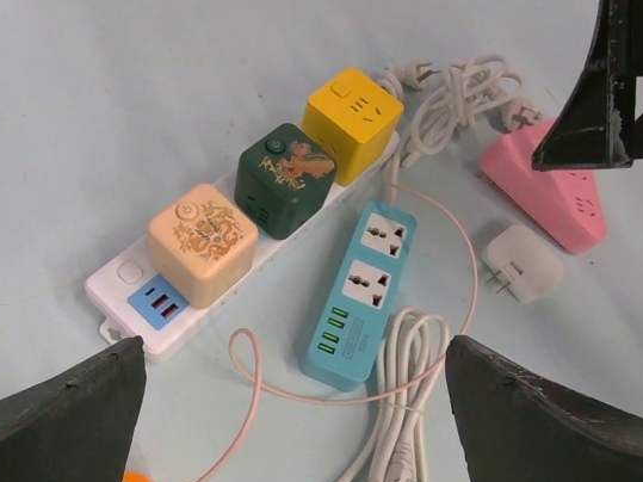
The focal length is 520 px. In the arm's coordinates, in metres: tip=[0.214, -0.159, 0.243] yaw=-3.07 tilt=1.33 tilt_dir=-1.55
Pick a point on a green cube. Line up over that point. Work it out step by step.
Green cube: at (286, 172)
Going straight down, the gripper lands at: (240, 460)
Error right in the image ~ 0.019 m
Error up in the image ~ 0.183 m
Image right, in the arm's axes = (cos(yaw), sin(yaw)) = (cos(-3.07), sin(-3.07)) = (-0.997, -0.072)
Image up, in the arm's axes = (-sin(yaw), cos(yaw)) = (0.072, -0.997)
Move = error right * image right + error up * image up = 0.019 * (-0.997, -0.072) + 0.183 * (0.072, -0.997) = (-0.006, -0.184) m
Goal = tip + move = (0.214, -0.159) + (-0.006, -0.184) = (0.208, -0.343) m
Distance to move = sqrt((-0.006)**2 + (-0.184)**2) = 0.184 m
Lined up already (within 0.02 m)? 0.184 >= 0.02, so no
